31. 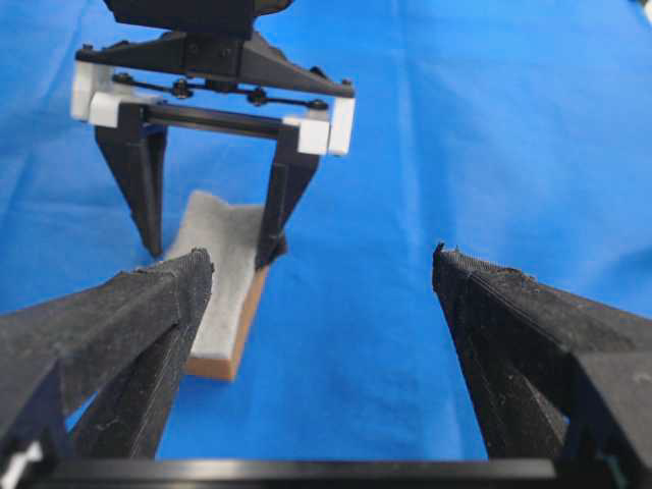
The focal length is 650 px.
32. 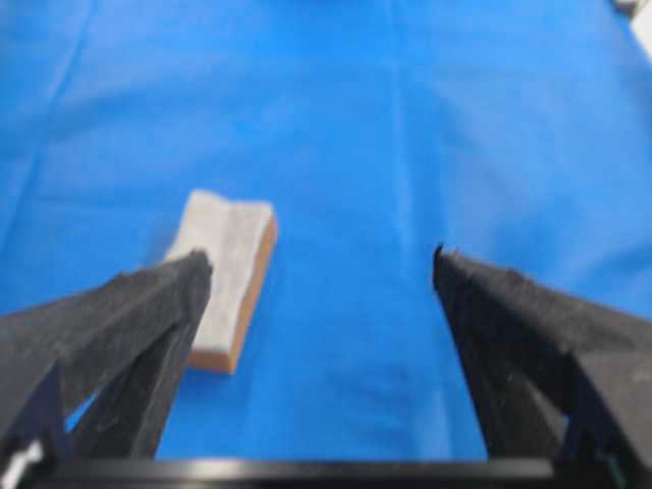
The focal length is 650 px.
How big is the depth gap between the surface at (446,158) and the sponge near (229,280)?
Roughly 10.6 cm

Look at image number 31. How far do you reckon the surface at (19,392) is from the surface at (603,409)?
Roughly 8.0 cm

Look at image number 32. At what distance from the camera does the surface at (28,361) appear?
Roughly 9.3 cm

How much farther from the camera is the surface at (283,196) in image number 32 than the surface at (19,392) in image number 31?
35.5 cm

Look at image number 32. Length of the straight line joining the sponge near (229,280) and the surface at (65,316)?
Roughly 26.0 cm

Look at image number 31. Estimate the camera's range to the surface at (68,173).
Roughly 42.8 cm

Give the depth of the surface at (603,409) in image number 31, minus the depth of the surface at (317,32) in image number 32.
-46.9 cm

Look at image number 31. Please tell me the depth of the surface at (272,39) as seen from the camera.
Roughly 51.9 cm

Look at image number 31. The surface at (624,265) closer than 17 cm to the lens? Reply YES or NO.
NO

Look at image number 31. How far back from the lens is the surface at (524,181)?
Roughly 44.4 cm

